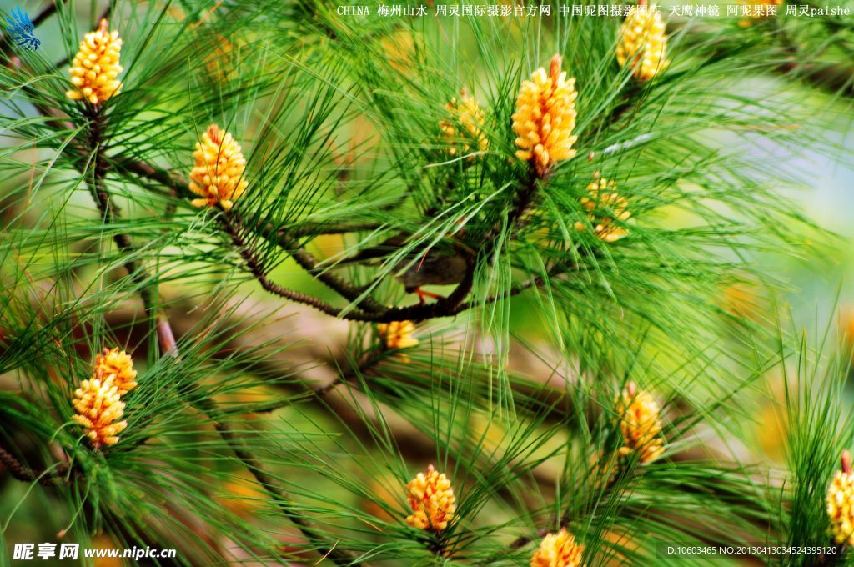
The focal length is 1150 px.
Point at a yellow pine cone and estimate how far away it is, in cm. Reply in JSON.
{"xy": [545, 117], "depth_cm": 61.6}
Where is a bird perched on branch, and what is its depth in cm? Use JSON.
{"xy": [419, 264], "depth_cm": 73.0}
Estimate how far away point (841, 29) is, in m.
0.947
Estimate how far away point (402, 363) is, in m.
0.893
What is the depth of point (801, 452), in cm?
71.4
